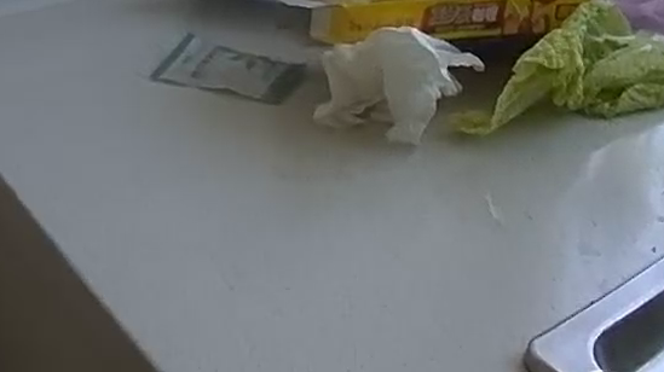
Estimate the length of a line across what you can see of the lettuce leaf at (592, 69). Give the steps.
True size ~ 6.4 cm
Opposite edges: (582, 1), (599, 118)
Size in the image = sqrt((599 - 582)**2 + (118 - 1)**2) = 118 px
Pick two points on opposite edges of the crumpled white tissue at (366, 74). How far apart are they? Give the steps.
True size ~ 6.4 cm
Opposite edges: (319, 62), (447, 97)
Size in the image = sqrt((447 - 319)**2 + (97 - 62)**2) = 133 px
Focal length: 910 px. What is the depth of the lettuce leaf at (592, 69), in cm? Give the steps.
Distance = focal length * true size / size in the image = 910 * 6.4 / 118 = 49.4 cm
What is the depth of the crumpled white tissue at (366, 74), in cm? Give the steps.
Distance = focal length * true size / size in the image = 910 * 6.4 / 133 = 43.8 cm
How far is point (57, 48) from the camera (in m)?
0.531
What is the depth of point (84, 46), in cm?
53.7
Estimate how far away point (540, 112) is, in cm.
47.4
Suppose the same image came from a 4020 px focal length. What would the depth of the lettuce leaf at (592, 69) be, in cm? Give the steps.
Distance = focal length * true size / size in the image = 4020 * 6.4 / 118 = 218.0 cm
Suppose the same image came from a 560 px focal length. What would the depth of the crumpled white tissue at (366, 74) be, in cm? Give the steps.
Distance = focal length * true size / size in the image = 560 * 6.4 / 133 = 26.9 cm
